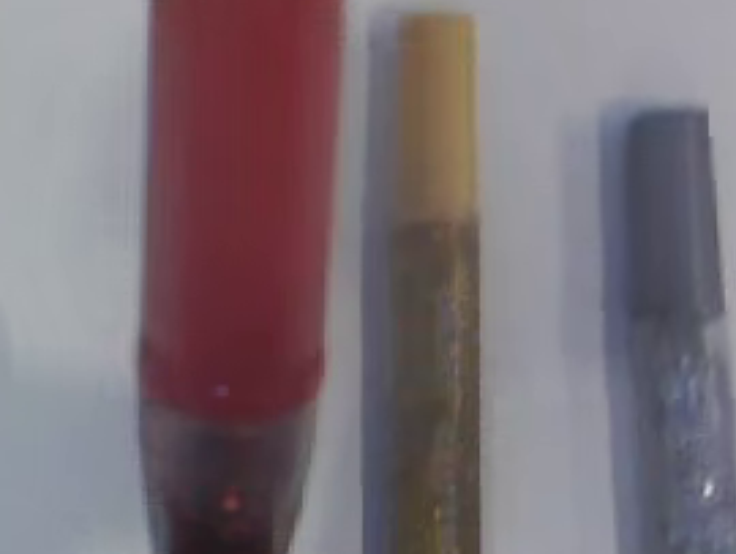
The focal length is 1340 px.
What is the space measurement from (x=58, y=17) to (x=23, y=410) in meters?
0.06

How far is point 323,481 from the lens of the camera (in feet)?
0.68

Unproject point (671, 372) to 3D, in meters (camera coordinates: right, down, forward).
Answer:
(0.046, 0.015, 0.214)

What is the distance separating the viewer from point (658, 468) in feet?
0.70

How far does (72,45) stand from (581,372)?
0.10 m

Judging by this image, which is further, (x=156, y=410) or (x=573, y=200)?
(x=573, y=200)

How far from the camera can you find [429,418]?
0.662 ft

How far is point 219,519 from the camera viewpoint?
0.10 m

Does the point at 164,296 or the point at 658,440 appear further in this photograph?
the point at 658,440

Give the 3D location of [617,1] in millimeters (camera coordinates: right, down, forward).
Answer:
(39, -44, 225)

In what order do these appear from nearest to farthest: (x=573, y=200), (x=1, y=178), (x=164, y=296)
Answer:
(x=164, y=296) → (x=1, y=178) → (x=573, y=200)

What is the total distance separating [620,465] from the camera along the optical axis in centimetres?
21.9

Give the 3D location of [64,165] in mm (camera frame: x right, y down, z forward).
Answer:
(-46, -17, 201)

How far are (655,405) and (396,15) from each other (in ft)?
0.24

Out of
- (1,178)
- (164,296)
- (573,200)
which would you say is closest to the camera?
(164,296)

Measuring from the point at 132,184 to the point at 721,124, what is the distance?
0.10 meters

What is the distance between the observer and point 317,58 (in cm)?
8.4

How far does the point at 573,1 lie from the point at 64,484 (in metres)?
0.11

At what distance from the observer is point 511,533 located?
0.702ft

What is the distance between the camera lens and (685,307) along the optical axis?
0.699 ft

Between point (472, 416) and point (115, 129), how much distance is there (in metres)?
0.07

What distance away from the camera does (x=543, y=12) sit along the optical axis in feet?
0.73

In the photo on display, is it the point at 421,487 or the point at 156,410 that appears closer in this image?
the point at 156,410
